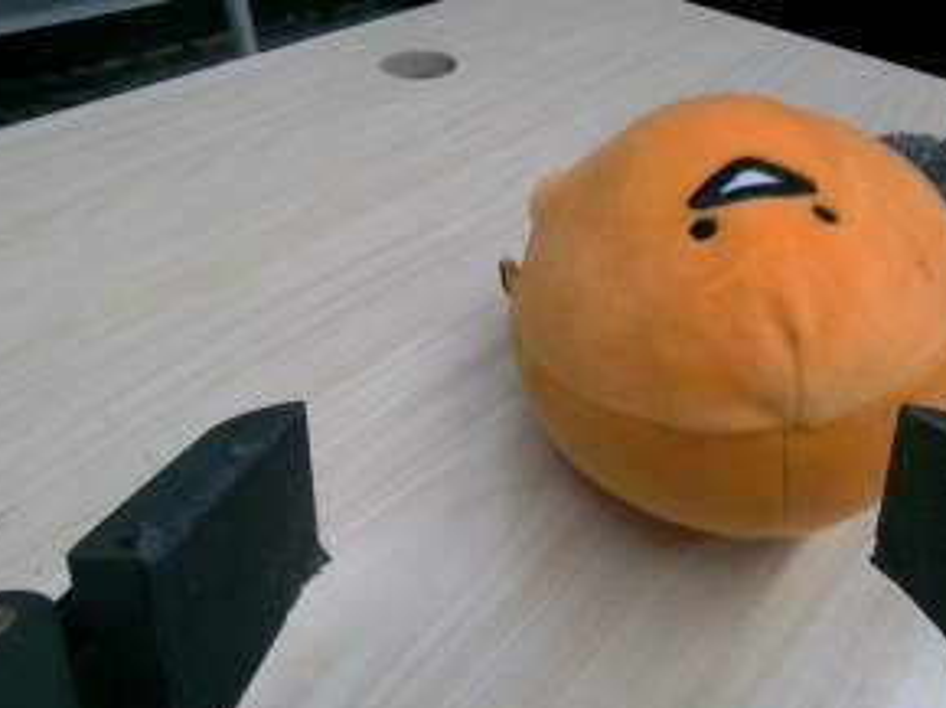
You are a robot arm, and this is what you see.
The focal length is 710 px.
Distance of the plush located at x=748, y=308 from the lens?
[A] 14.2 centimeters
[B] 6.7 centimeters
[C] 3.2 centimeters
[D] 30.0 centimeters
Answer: [A]
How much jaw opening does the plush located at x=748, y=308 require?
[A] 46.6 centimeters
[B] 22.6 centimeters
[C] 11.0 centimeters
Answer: [C]
